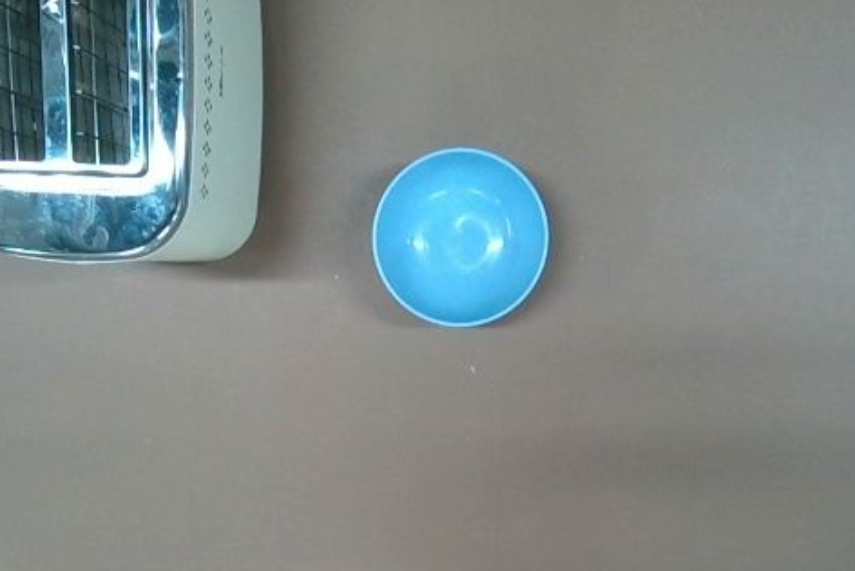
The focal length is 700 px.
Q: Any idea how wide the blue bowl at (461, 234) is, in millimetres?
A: 140 millimetres
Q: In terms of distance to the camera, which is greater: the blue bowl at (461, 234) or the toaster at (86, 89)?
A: the blue bowl
